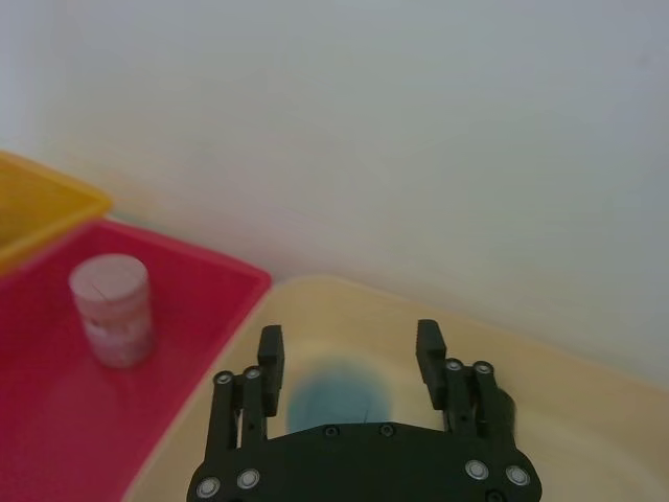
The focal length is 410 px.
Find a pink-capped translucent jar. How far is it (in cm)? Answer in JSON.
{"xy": [113, 310], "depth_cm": 28.1}
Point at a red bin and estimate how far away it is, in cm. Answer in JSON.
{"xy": [64, 417], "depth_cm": 28.6}
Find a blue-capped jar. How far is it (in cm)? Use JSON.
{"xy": [335, 395], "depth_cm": 33.8}
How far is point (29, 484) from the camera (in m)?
0.252
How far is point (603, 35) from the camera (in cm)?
24.2
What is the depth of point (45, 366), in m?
0.312
